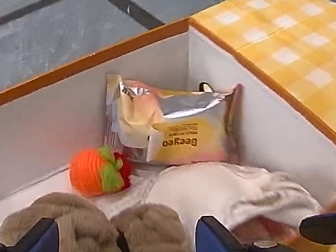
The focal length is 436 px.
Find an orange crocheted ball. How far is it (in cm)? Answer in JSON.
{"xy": [96, 173], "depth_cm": 35.4}
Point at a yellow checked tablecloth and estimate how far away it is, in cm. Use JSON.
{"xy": [316, 43], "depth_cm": 52.0}
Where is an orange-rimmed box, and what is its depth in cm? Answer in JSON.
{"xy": [30, 108], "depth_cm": 34.3}
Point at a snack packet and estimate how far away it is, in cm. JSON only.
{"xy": [173, 122], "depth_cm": 34.6}
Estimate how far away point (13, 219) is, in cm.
23.7
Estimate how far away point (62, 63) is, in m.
1.199
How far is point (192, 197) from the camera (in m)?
0.306
